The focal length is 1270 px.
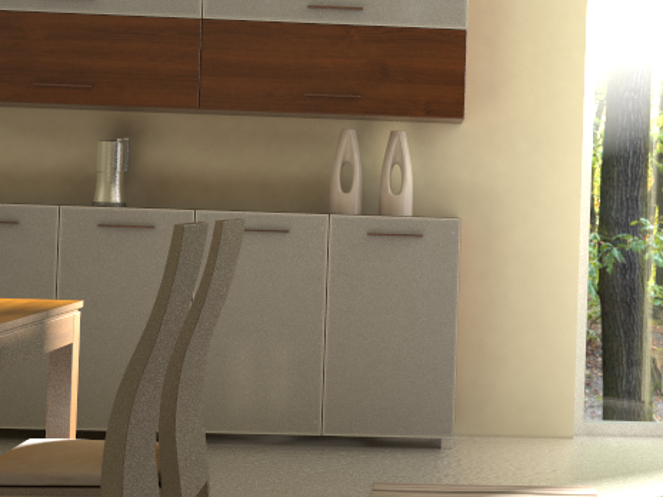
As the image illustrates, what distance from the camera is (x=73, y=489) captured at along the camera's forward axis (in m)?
2.81

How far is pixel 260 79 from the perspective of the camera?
559cm

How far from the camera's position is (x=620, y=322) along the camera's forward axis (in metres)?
5.97

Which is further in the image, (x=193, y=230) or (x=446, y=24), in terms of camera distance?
(x=446, y=24)

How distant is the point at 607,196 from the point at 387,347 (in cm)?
132

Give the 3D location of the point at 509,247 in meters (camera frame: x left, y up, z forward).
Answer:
(-0.83, 0.00, 5.88)

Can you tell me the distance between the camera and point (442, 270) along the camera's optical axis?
5564 mm

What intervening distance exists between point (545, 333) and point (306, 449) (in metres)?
1.23

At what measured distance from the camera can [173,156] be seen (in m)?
5.97

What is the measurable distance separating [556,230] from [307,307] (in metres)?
1.23

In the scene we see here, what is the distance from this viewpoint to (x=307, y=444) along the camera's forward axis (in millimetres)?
5672

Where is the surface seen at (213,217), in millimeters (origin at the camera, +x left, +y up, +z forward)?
(507, 136, 5621)

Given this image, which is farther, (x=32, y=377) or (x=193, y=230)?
(x=32, y=377)

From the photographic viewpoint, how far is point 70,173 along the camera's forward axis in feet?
19.7

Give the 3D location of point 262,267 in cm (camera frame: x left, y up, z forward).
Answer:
(30, -8, 561)

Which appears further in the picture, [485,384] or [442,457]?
[485,384]

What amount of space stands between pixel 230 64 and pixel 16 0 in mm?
956

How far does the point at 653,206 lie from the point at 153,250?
7.65ft

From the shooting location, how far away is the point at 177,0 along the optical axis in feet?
18.4

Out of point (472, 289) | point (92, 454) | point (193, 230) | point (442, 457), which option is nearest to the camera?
point (193, 230)

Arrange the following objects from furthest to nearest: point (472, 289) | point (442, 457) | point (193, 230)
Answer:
point (472, 289)
point (442, 457)
point (193, 230)

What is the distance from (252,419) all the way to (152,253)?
2.76ft

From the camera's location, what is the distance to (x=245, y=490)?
477cm
